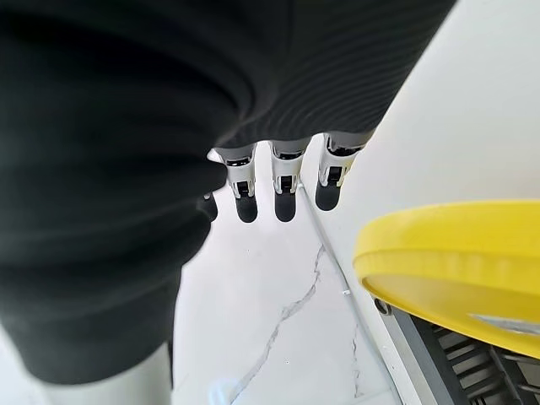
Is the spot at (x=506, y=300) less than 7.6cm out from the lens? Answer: No.
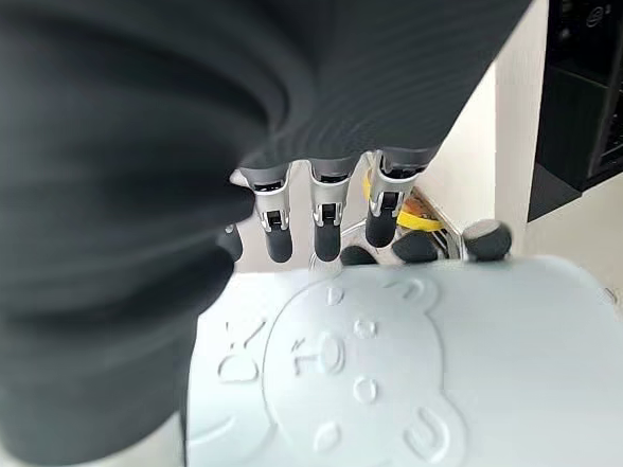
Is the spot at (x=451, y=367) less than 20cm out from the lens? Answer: Yes.
